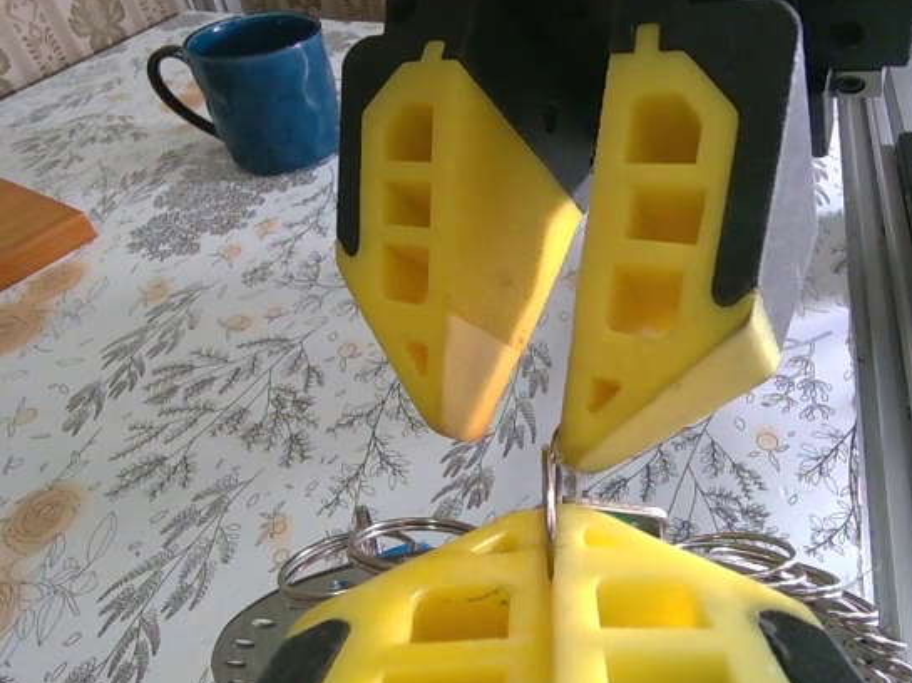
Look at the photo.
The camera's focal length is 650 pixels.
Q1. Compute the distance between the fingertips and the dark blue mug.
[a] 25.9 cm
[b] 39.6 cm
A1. b

